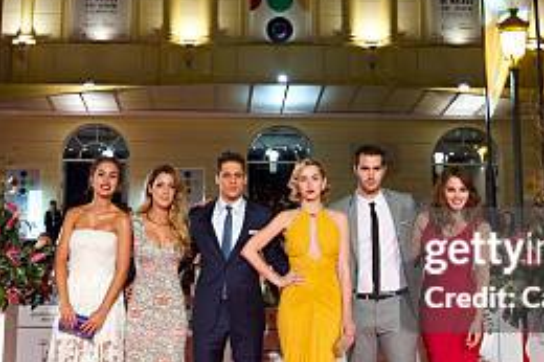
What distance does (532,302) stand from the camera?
5.76 meters

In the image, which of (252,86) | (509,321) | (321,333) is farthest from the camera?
(252,86)

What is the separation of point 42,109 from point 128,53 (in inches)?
92.6

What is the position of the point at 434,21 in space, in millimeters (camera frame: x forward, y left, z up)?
(19947, -3865, 3792)

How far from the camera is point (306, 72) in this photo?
19463 mm

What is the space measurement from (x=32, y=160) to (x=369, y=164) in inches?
622

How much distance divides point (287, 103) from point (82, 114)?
188 inches

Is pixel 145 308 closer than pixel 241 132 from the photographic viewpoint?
Yes

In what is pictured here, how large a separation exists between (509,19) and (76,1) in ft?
37.2

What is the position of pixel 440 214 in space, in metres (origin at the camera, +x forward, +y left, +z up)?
(5.13, -1.02, -0.20)

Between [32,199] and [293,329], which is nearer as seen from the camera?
[293,329]

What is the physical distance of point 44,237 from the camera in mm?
5786

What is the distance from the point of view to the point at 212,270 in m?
5.25

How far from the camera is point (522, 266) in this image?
5.97m

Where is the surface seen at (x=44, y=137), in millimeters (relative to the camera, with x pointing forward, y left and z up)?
(19711, 5259, 1031)

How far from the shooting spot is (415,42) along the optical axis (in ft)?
64.6

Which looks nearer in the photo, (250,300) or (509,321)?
(250,300)

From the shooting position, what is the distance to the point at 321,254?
16.4 ft

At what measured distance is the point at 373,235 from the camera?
5.15 meters

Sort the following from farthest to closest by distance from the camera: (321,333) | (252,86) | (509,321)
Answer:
1. (252,86)
2. (509,321)
3. (321,333)

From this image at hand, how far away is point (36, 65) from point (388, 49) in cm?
809

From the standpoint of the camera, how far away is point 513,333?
271 inches

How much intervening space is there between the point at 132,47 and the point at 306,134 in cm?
452
